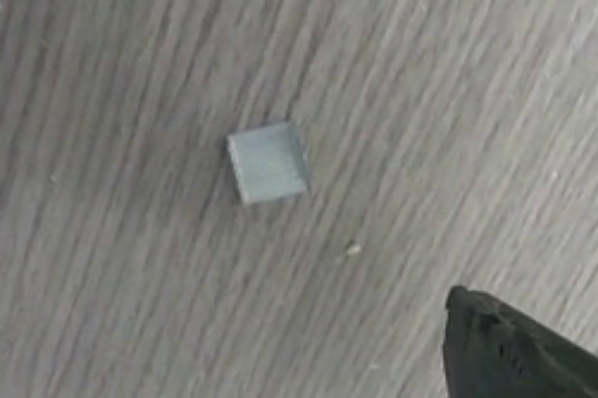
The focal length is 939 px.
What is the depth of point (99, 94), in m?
0.164
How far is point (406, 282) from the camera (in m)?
0.183
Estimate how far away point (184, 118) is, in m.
0.166
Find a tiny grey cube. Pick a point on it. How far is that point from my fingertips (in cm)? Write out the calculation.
Where the fingertips would meet: pixel (212, 308), depth: about 14.9 cm
Tiny grey cube: pixel (268, 161), depth: about 17.0 cm
Forward = object depth - fingertip depth = 17.0 - 14.9 = 2.1 cm
Right of the fingertips: about 1.0 cm
Down from the fingertips: about -2.4 cm
Total distance = sqrt(forward^2 + right^2 + down^2) = sqrt(2.1^2 + 1.0^2 + (-2.4)^2) = 3.3 cm
